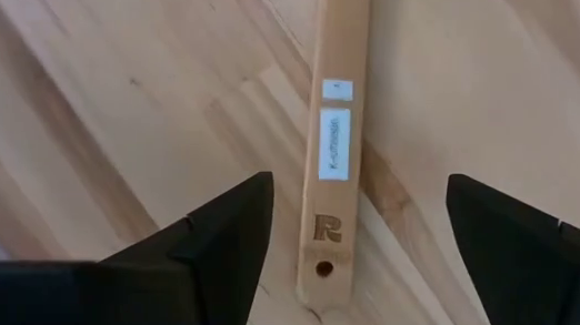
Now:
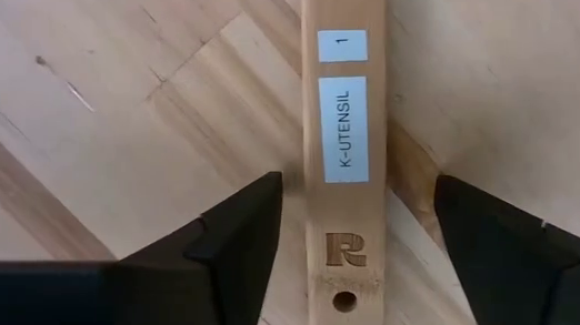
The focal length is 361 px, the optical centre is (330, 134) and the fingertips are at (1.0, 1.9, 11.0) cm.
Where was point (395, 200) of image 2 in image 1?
[364, 198]
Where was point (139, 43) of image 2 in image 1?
[204, 77]
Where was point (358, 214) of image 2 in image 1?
[339, 203]
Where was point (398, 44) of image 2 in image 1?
[370, 93]
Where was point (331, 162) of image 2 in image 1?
[324, 164]
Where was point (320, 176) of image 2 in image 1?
[315, 174]
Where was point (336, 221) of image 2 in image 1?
[323, 206]
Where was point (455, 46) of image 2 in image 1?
[405, 98]
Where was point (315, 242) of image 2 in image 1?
[307, 220]
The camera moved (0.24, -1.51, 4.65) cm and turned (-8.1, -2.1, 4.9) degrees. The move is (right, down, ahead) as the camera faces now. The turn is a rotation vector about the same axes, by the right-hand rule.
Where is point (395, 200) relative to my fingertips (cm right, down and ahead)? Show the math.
Same point in image 1: (364, 198)
Lens distortion: small
Without the rotation = (364, 198) rotated by (8.1, 2.1, -4.9) degrees = (380, 143)
Disparity in y = 143 - 200 = -57 px
Pixels from centre = 143 - 134 = 9 px
Depth = (focal length * move down - pixels from centre * move ahead) / disparity = (361 * (-1.51) - 9 * 4.65) / (-57) = (-545.11 - 41.85) / (-57) = -586.96 / (-57) = 10.3 cm
Right of the camera = (x - centre x) * depth / focal length = (395 - 330) * 10.3 / 361 = 1.9 cm
Down from the camera = (y - centre y) * depth / focal length = (200 - 134) * 10.3 / 361 = 1.9 cm
From the fingertips = (right, down, depth) - fingertips = (1.9, 1.9, 10.3) - (1.0, 1.9, 11.0) = (0.9, 0.0, -0.7) cm
Is that point where the fingertips would close? yes
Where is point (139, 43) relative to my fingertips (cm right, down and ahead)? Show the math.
Same point in image 1: (204, 77)
Lens distortion: small
Without the rotation = (204, 77) rotated by (8.1, 2.1, -4.9) degrees = (208, 35)
Disparity in x = 208 - 139 = 69 px
Pixels from centre = 208 - 330 = -122 px
Depth = (focal length * move right - pixels from centre * move ahead) / disparity = (361 * 0.24 - (-122) * 4.65) / 69 = (86.64 - (-567.3)) / 69 = 653.94 / 69 = 9.5 cm
Right of the camera = (x - centre x) * depth / focal length = (139 - 330) * 9.5 / 361 = -5.0 cm
Down from the camera = (y - centre y) * depth / focal length = (43 - 134) * 9.5 / 361 = -2.4 cm
From the fingertips = (right, down, depth) - fingertips = (-5.0, -2.4, 9.5) - (1.0, 1.9, 11.0) = (-6.0, -4.3, -1.5) cm
Is that point where the fingertips would close? no
